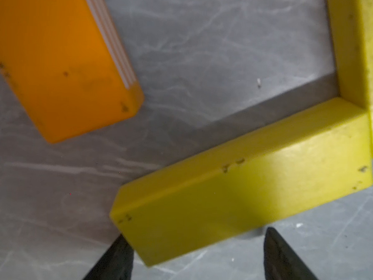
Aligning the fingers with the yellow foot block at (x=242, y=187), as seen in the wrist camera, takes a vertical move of 3.7 cm up.
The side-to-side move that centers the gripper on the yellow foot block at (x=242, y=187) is 1.4 cm right.
